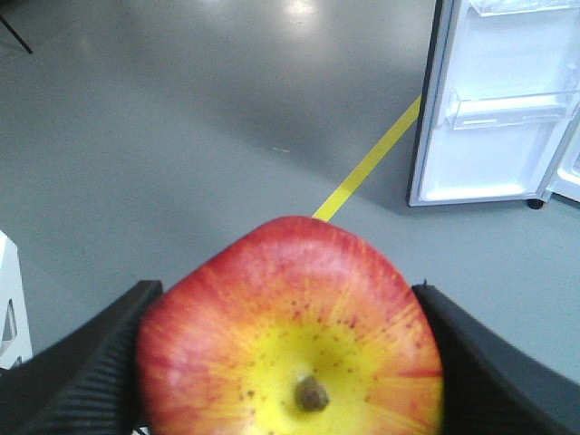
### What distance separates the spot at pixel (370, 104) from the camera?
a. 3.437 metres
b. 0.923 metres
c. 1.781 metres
c.

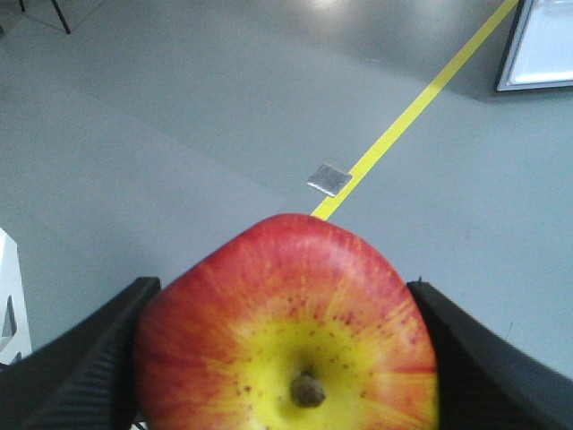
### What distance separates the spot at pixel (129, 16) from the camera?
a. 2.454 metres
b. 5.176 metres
a.

